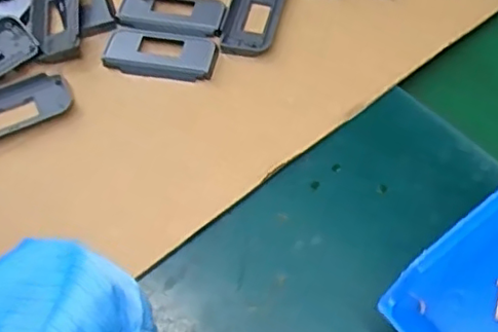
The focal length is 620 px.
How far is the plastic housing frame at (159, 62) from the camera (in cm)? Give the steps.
Edges: (104, 49), (214, 63)
True span ≈ 7.5 cm
Span in pixels = sqrt((214 - 104)^2 + (63 - 49)^2) = 111 px
Depth = focal length * true span / span in pixels = 620 * 7.5 / 111 = 41.9 cm
